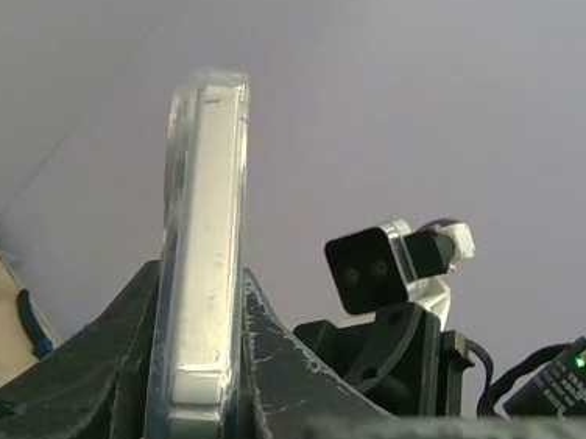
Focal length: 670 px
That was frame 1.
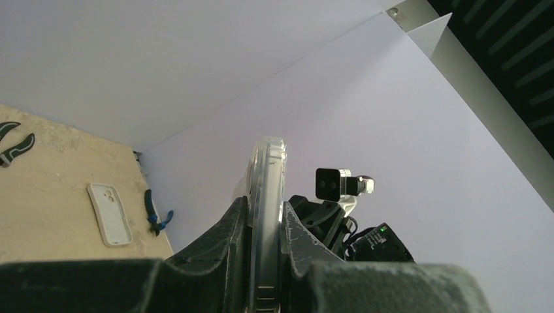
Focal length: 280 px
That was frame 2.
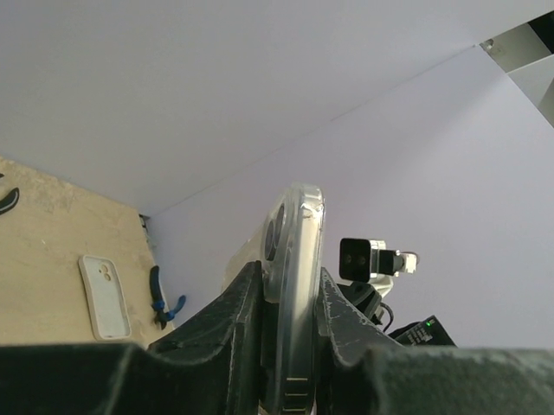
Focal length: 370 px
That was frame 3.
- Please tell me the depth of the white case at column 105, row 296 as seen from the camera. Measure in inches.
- 26.3 inches
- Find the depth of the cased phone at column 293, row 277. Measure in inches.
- 4.1 inches
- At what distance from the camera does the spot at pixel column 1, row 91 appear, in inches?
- 20.7 inches
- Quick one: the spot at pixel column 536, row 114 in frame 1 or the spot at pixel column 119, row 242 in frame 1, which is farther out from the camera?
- The spot at pixel column 119, row 242 in frame 1
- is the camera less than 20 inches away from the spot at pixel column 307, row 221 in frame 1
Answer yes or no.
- No
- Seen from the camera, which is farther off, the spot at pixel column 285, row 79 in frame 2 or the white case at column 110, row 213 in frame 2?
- The spot at pixel column 285, row 79 in frame 2
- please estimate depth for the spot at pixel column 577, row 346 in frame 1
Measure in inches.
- 13.2 inches
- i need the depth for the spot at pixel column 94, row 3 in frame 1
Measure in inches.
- 31.2 inches
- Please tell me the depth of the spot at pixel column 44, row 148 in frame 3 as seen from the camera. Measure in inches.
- 25.4 inches
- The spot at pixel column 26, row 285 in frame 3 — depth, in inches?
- 21.5 inches
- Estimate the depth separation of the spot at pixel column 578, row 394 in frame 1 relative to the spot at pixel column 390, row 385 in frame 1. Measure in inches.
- 1.9 inches
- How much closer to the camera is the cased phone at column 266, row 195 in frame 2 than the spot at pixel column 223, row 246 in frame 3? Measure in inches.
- 31.5 inches
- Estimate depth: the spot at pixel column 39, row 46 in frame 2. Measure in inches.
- 18.7 inches
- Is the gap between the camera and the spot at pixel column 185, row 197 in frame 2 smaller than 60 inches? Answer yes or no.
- Yes
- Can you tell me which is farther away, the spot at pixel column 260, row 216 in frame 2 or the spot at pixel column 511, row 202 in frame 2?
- The spot at pixel column 511, row 202 in frame 2
